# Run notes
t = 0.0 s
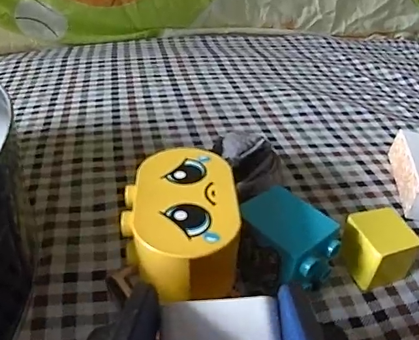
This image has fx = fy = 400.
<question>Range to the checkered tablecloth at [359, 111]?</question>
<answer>It's 33.5 centimetres away.</answer>
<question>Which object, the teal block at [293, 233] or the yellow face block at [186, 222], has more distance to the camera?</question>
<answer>The teal block sits farther back.</answer>
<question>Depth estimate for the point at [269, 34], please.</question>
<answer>Close to 52.1 centimetres.</answer>
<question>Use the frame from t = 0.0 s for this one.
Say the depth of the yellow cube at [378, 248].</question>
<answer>Roughly 16.3 centimetres.</answer>
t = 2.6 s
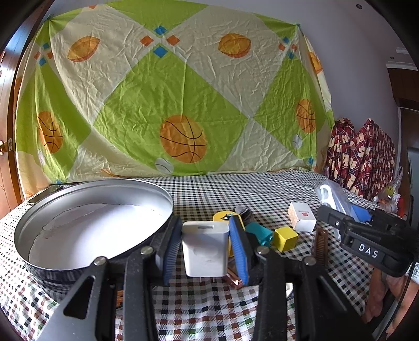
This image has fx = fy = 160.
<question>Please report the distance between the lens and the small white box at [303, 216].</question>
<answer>About 24.6 centimetres.</answer>
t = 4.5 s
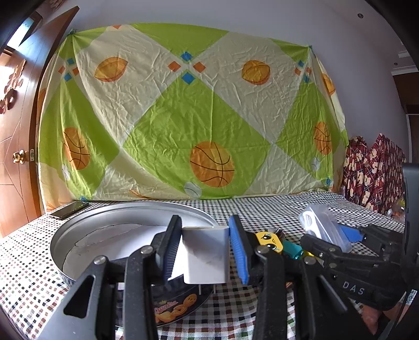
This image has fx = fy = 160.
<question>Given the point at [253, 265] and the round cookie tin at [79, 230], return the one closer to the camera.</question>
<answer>That's the point at [253, 265].</answer>
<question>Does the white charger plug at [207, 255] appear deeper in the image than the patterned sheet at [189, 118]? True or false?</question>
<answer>False.</answer>
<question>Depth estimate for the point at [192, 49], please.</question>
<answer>The depth is 45.1 centimetres.</answer>
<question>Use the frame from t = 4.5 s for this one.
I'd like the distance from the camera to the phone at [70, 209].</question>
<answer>Maybe 38.2 centimetres.</answer>
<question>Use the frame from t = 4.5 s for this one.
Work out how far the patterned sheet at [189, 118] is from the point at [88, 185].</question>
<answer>My estimate is 43.1 centimetres.</answer>
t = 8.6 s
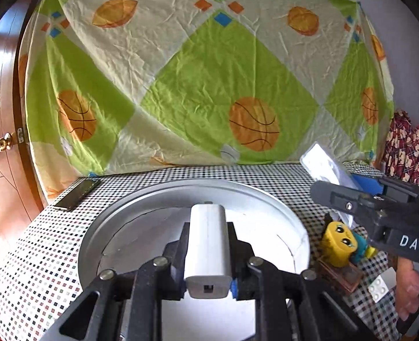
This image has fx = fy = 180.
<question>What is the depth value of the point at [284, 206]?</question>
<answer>21.9 centimetres.</answer>
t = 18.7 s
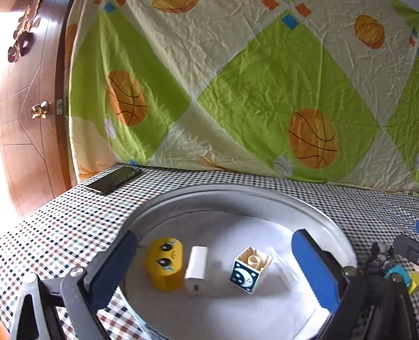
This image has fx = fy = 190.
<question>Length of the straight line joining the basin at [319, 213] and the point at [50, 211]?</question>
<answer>My estimate is 48.5 centimetres.</answer>
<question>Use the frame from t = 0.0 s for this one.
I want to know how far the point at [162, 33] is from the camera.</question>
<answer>Roughly 47.8 centimetres from the viewpoint.</answer>
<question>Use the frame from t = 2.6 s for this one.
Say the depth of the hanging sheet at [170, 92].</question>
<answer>Roughly 43.6 centimetres.</answer>
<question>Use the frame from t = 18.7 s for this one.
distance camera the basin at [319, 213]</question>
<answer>It's roughly 23.3 centimetres from the lens.</answer>
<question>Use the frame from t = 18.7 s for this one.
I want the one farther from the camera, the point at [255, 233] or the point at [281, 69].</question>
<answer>The point at [281, 69] sits farther back.</answer>
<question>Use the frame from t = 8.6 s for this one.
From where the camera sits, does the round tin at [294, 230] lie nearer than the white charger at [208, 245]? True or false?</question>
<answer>False.</answer>
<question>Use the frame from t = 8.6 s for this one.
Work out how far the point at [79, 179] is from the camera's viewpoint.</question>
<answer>I'd estimate 46.3 centimetres.</answer>
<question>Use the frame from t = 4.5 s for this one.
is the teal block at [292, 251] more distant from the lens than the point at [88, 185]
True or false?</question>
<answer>False.</answer>
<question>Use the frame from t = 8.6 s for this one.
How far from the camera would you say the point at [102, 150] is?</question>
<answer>Roughly 43.6 centimetres.</answer>
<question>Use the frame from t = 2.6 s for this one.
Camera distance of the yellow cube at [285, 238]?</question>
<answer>19.5 centimetres or so.</answer>
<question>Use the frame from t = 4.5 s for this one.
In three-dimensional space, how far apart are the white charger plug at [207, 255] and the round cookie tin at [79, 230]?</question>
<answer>Looks like 27.0 centimetres.</answer>
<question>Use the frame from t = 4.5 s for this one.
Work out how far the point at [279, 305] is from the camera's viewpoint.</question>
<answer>About 3.9 centimetres from the camera.</answer>
